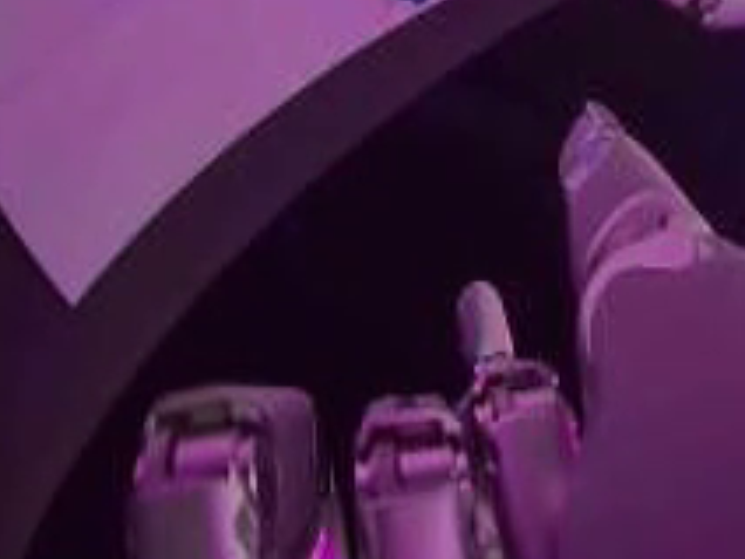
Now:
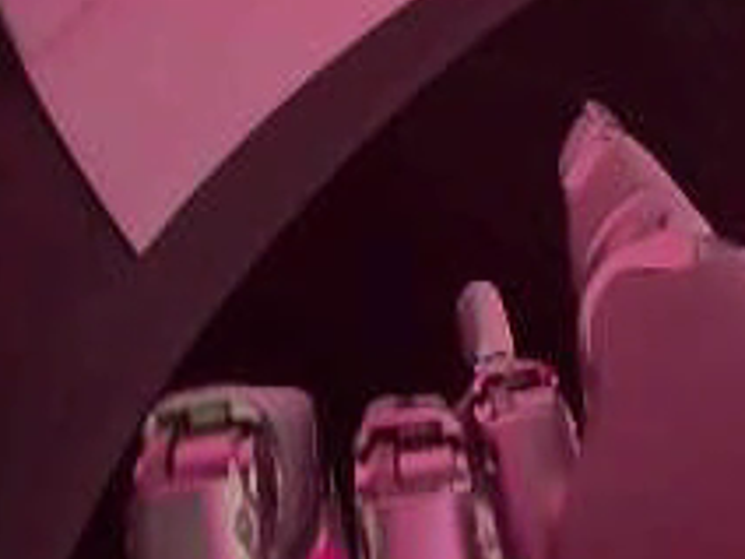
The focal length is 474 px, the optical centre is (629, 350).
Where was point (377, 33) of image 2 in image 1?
[316, 89]
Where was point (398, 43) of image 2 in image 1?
[339, 98]
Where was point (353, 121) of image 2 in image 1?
[292, 173]
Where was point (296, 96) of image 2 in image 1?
[233, 152]
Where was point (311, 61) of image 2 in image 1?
[246, 119]
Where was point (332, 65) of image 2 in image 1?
[269, 121]
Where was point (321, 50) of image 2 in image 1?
[257, 108]
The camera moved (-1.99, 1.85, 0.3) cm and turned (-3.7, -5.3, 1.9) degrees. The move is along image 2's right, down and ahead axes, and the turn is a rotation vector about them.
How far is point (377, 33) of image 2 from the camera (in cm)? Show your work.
In image 1: (316, 89)
Lens distortion: too large to triangulate
Depth by eye ≈ 24.6 cm
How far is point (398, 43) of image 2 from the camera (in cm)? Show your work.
In image 1: (339, 98)
Lens distortion: too large to triangulate
Depth by eye ≈ 27.7 cm
